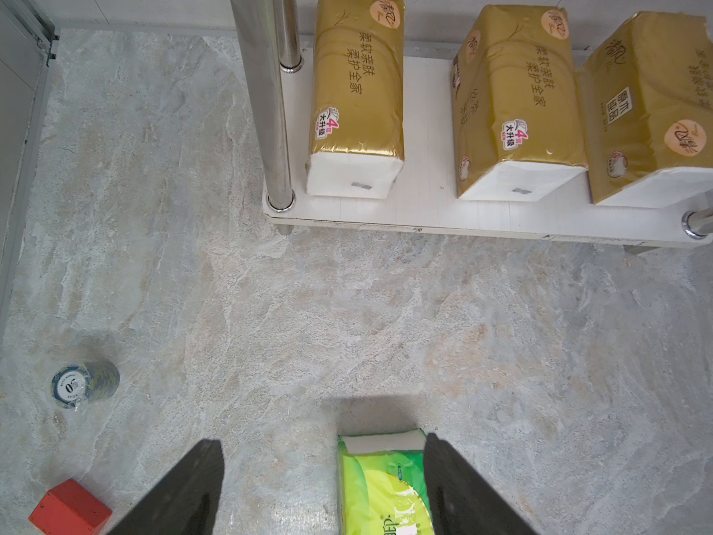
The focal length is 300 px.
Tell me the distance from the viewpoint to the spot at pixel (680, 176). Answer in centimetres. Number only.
29.7

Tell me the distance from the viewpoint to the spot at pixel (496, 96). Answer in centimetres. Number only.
28.3

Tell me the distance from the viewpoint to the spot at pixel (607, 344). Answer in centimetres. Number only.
39.6

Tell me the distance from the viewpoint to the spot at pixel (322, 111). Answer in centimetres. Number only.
25.0

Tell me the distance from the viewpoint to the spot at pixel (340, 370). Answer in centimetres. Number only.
33.8

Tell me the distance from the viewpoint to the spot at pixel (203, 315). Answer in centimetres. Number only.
32.7

